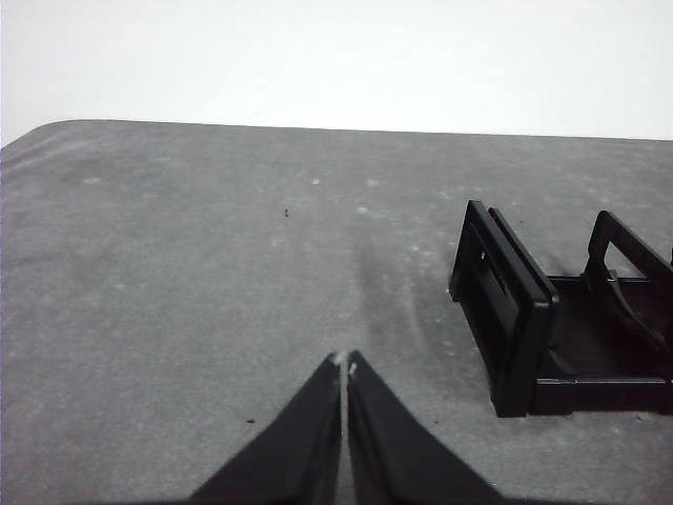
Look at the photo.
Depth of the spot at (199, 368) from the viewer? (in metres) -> ~0.286 metres
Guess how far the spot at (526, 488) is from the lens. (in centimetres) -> ~23.0 centimetres
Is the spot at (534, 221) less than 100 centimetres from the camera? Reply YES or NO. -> YES
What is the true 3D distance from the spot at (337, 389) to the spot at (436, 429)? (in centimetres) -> ~17.5 centimetres
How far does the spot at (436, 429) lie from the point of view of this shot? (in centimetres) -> ~25.7 centimetres
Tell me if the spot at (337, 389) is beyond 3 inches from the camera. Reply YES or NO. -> YES
